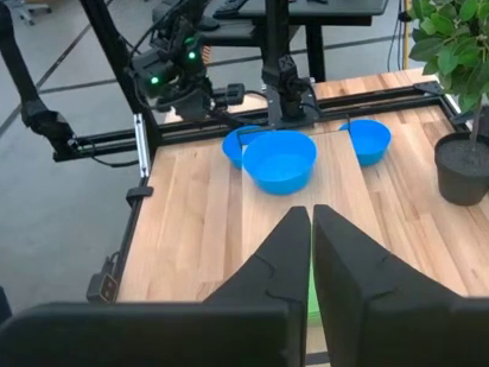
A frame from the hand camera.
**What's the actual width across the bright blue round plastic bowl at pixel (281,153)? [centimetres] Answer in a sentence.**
Side to side, the width of the bright blue round plastic bowl at pixel (281,153) is about 11.1 centimetres.

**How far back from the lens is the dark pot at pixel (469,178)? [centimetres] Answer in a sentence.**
The depth of the dark pot at pixel (469,178) is 65.5 centimetres.

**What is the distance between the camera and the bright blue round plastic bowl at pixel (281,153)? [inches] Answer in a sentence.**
Seen from the camera, the bright blue round plastic bowl at pixel (281,153) lies at a depth of 25.4 inches.

